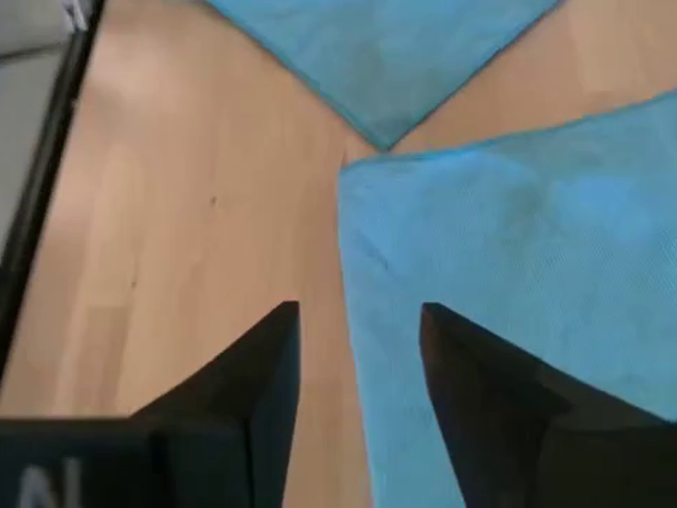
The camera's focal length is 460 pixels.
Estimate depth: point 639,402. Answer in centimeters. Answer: The depth is 21.5 centimeters.
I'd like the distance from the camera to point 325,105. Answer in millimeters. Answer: 317 millimeters from the camera.
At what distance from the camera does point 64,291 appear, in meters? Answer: It's roughly 0.309 meters from the lens.
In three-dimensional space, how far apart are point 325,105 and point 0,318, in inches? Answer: Somewhere around 10.7 inches.
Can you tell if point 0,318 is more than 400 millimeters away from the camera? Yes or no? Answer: no
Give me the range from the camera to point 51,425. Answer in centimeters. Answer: It's about 3.4 centimeters away.
